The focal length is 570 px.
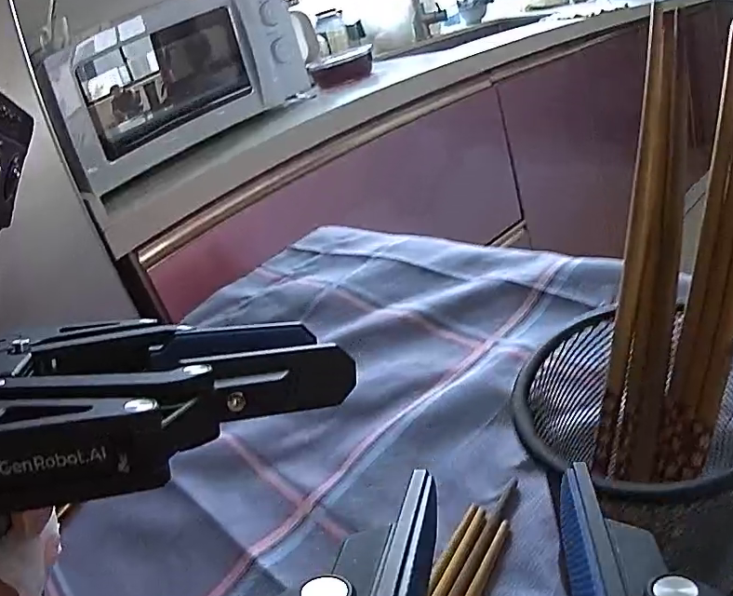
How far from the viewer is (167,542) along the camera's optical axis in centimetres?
29.9

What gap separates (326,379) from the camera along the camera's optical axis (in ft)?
0.550

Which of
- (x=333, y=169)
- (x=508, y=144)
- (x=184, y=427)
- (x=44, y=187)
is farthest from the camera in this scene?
(x=508, y=144)

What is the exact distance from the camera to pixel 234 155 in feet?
2.482

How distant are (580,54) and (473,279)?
104.8 centimetres

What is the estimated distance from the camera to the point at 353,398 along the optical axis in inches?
13.90

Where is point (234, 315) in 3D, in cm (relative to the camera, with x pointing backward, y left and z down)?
(-49.4, 11.6, 1.4)

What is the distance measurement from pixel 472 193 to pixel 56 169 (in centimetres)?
73.9

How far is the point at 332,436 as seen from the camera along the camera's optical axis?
33.0 cm

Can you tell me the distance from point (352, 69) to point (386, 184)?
0.318m

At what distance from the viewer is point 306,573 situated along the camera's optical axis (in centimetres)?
25.4

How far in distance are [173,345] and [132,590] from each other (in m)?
0.181

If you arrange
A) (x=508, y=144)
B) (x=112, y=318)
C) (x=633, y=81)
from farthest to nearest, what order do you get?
(x=633, y=81), (x=508, y=144), (x=112, y=318)

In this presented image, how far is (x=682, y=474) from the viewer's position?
16.5cm

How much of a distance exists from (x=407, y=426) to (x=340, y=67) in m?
0.918

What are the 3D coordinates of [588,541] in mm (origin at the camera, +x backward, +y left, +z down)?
(-85, -36, 41)

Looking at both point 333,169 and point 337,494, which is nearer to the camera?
point 337,494

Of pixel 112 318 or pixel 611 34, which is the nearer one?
pixel 112 318

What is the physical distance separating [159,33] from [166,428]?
0.880m

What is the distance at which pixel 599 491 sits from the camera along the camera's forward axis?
130mm

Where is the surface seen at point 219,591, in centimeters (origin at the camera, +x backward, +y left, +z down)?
(-25.9, 8.2, 14.5)

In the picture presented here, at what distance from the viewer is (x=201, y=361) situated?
157mm

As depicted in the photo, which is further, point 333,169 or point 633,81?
point 633,81
